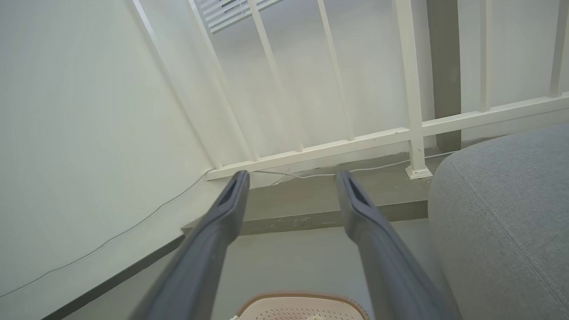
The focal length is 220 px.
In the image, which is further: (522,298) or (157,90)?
(157,90)

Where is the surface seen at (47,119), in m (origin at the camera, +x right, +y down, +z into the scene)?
(-0.739, -0.124, 0.638)

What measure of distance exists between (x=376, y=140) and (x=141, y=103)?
2.709 feet

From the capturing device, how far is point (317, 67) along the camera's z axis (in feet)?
2.804

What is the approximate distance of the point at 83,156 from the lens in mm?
709

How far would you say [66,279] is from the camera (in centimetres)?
75.4

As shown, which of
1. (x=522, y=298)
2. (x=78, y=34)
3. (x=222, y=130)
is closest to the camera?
(x=522, y=298)

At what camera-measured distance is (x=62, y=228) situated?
2.354 ft

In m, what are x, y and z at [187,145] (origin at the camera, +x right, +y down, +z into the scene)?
(-0.394, -0.057, 0.877)

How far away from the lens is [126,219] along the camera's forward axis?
2.685 feet

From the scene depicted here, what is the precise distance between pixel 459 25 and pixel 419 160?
44.5cm

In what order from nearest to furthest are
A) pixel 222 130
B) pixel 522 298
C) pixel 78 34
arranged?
pixel 522 298, pixel 78 34, pixel 222 130

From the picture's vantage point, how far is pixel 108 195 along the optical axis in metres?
0.771

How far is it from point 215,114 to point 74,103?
454 millimetres

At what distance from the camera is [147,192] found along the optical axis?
2.747ft

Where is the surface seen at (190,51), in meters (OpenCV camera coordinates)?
(-0.353, -0.408, 0.807)

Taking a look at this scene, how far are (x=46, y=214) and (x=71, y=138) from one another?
0.272 meters

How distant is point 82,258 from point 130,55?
0.758m

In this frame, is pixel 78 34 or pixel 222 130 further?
pixel 222 130

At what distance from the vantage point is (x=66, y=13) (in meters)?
0.607

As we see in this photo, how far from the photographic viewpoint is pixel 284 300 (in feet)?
1.479

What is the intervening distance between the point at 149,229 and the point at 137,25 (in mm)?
757

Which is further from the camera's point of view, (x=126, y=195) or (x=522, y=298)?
(x=126, y=195)
